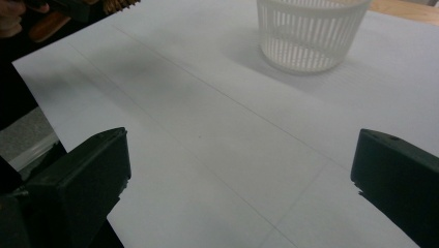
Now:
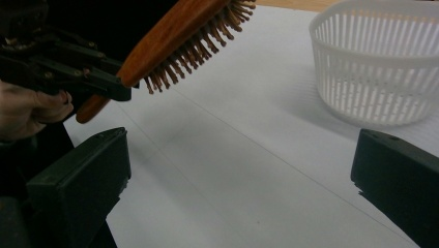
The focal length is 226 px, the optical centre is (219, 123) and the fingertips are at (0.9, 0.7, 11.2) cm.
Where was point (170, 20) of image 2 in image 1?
out of view
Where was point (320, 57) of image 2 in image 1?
[263, 11]
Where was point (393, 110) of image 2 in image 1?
[315, 57]
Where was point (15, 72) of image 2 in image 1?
out of view
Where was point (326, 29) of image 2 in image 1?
out of view
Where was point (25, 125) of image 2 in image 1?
out of view
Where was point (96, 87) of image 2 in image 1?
[57, 2]
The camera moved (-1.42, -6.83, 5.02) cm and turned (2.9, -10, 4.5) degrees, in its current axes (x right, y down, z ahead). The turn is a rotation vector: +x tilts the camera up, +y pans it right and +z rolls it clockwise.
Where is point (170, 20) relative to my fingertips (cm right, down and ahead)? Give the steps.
Match in image 1: out of view, so can't triangulate
Depth by eye ~ 17.2 cm
Right of the camera = (x - centre x) * depth / focal length = (170 - 219) * 17.2 / 226 = -3.7 cm
Down from the camera = (y - centre y) * depth / focal length = (20 - 123) * 17.2 / 226 = -7.8 cm
Offset = (right, down, depth) - fingertips = (-3.7, -7.8, 17.2) - (0.9, 0.7, 11.2) = (-4.6, -8.5, 6.0) cm
Would the fingertips close on that exact spot? no
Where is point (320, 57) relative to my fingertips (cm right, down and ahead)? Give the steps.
Match in image 1: (263, 11)
Lens distortion: small
Without the rotation = (263, 11) rotated by (-2.9, 10, -4.5) degrees = (295, 15)
Shift in y = 15 - 57 = -42 px
Pixels from centre = 15 - 123 = -108 px
Depth = (focal length * move down - pixels from centre * move ahead) / shift = (226 * (-6.83) - (-108) * 5.02) / (-42) = (-1543.58 - (-542.16)) / (-42) = -1001.42 / (-42) = 23.8 cm
Right of the camera ~ 10.8 cm
Down from the camera ~ -7.1 cm
Offset = (right, down, depth) - fingertips = (10.8, -7.1, 23.8) - (0.9, 0.7, 11.2) = (9.9, -7.8, 12.6) cm
Would the fingertips close on that exact spot? no
